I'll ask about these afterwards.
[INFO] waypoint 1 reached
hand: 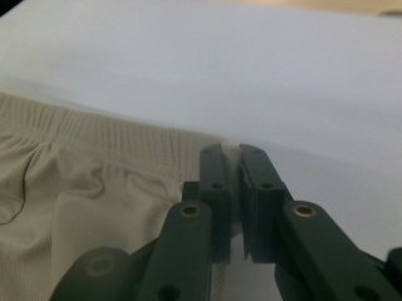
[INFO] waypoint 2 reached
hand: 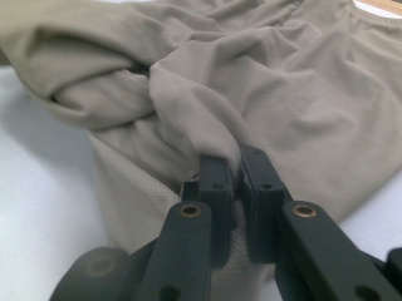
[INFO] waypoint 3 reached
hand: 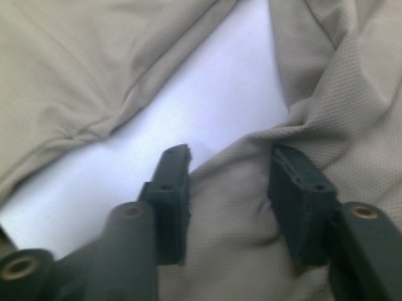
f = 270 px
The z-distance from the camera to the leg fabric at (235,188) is 0.094 meters.
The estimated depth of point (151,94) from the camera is 0.129 meters.
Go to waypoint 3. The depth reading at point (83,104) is 0.122 meters.
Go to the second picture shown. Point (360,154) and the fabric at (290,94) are 0.063 meters apart.
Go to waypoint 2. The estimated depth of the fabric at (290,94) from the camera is 0.201 meters.
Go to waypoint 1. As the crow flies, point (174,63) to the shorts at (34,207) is 0.163 meters.
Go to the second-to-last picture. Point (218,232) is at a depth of 0.077 meters.
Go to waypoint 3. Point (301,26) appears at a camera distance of 0.133 meters.
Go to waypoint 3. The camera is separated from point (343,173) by 0.092 meters.
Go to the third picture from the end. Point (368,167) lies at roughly 0.151 meters from the camera.
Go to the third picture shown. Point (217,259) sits 0.086 meters from the camera.
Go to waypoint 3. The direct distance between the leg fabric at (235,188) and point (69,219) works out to 0.069 meters.
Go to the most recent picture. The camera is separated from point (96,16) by 0.152 meters.
